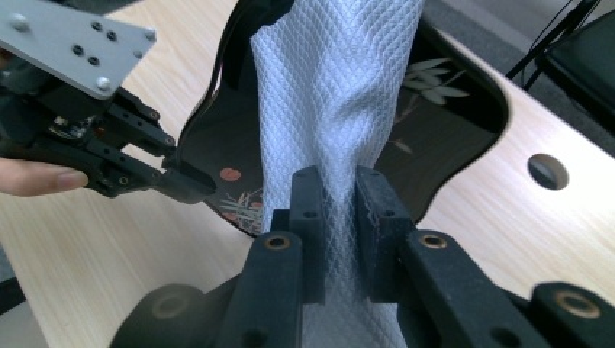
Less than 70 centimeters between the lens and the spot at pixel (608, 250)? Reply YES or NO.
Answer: YES
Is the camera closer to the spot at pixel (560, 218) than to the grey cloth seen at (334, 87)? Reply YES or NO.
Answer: NO
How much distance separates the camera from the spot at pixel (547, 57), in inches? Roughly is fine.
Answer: ~32 inches
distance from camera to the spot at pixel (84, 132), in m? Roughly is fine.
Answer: ~0.18 meters
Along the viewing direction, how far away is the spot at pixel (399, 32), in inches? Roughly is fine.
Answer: ~3 inches
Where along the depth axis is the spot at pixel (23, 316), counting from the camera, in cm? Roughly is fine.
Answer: ~30 centimeters
